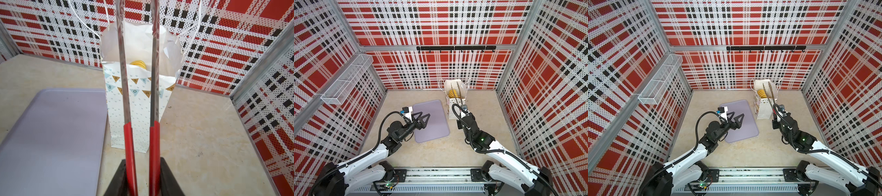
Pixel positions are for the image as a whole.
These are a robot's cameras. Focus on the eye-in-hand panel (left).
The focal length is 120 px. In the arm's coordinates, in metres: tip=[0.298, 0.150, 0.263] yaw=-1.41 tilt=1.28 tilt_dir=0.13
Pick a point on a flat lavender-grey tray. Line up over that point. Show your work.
Flat lavender-grey tray: pixel (46, 134)
Going straight down, the gripper lands at: (141, 167)
Error right in the picture ≈ -0.263 m
Error up in the picture ≈ 0.158 m
Picture right, in the arm's axes = (cos(yaw), sin(yaw)) = (cos(-1.41), sin(-1.41)) = (0.160, -0.987)
Picture up, in the arm's axes = (-sin(yaw), cos(yaw)) = (0.987, 0.160)
Move = error right * picture right + error up * picture up = -0.263 * (0.160, -0.987) + 0.158 * (0.987, 0.160) = (0.114, 0.285) m
Target = tip + move = (0.298, 0.150) + (0.114, 0.285) = (0.412, 0.435) m
Length of the move = sqrt(0.114^2 + 0.285^2) = 0.307 m
Lined up already (within 0.02 m)? 0.307 >= 0.02, so no
